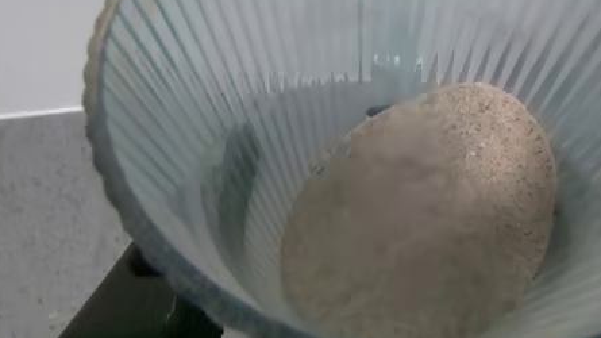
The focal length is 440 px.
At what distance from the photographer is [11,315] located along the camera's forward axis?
1.097 ft

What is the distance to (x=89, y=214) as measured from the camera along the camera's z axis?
36.7 cm

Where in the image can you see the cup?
(189, 96)

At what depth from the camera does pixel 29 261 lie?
0.35 meters

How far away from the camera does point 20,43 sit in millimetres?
367

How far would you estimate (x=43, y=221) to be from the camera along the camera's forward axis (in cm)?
37.3

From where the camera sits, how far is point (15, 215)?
1.251ft

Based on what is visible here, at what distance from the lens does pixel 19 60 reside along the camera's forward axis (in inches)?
15.06

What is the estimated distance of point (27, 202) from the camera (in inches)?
15.22
